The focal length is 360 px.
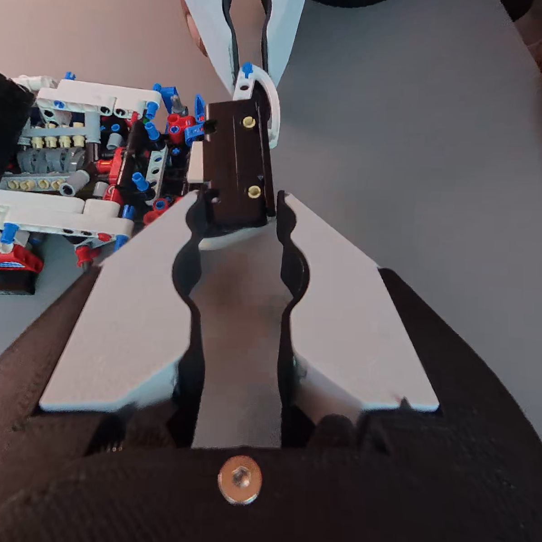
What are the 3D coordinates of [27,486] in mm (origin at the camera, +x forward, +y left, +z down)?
(54, 35, 30)

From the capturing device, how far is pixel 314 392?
0.07 metres

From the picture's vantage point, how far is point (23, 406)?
0.205 ft

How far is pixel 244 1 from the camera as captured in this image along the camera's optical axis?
26.1 cm

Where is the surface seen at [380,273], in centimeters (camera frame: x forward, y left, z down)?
(9.6, -2.7, -0.1)

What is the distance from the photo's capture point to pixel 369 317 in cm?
8.4

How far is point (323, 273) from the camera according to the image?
0.312ft

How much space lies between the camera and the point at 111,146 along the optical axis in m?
0.18

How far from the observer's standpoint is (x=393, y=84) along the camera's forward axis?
22.1 cm

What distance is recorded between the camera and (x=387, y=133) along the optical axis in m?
0.21

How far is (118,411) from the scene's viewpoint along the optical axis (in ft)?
0.21
